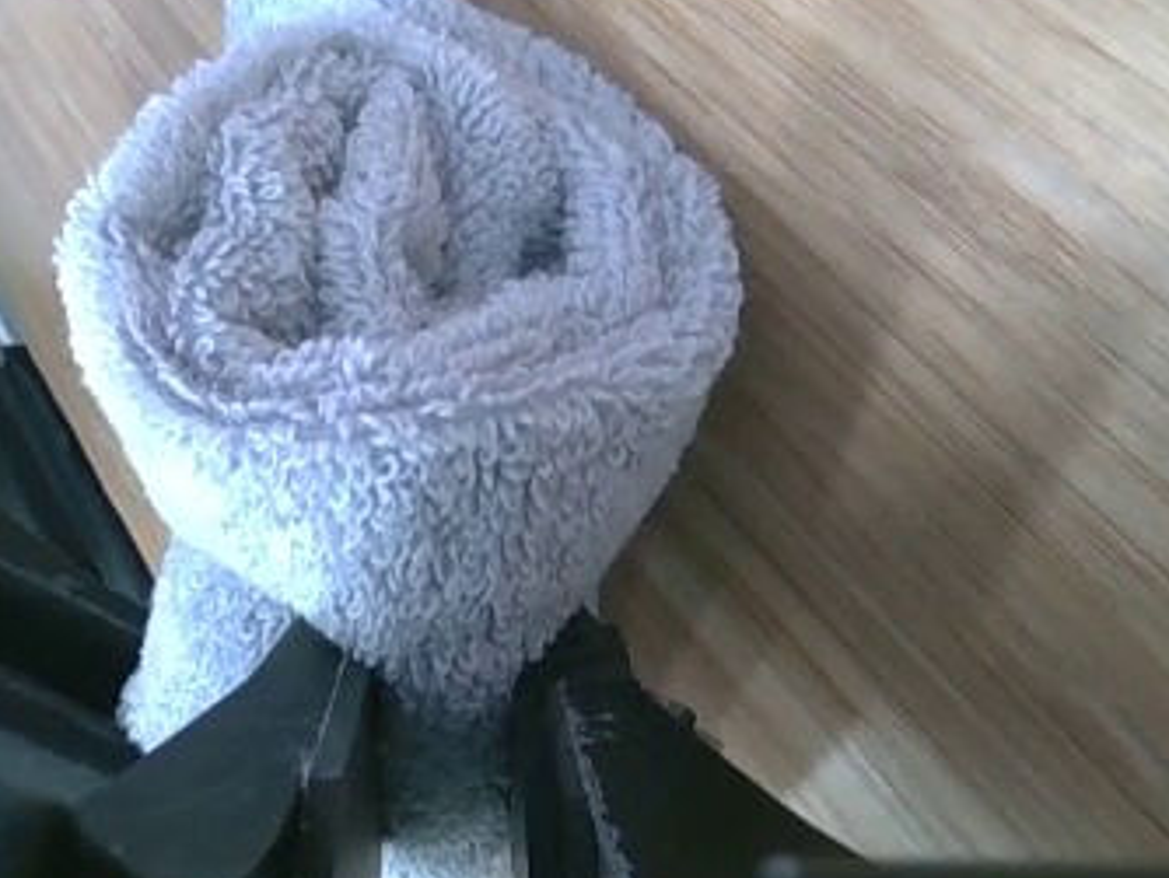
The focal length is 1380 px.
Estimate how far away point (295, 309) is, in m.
0.12
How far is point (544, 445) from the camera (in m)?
0.11
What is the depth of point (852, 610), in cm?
12.9
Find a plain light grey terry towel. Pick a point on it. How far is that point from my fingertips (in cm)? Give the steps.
Where the fingertips would meet: pixel (451, 615), depth ~ 14.9 cm
Plain light grey terry towel: pixel (397, 285), depth ~ 12.2 cm
Forward = object depth - fingertip depth = 12.2 - 14.9 = -2.7 cm
Right of the fingertips ~ -0.4 cm
Down from the fingertips ~ -3.3 cm
Total distance = sqrt(forward**2 + right**2 + down**2) = sqrt((-2.7)**2 + (-0.4)**2 + (-3.3)**2) = 4.3 cm
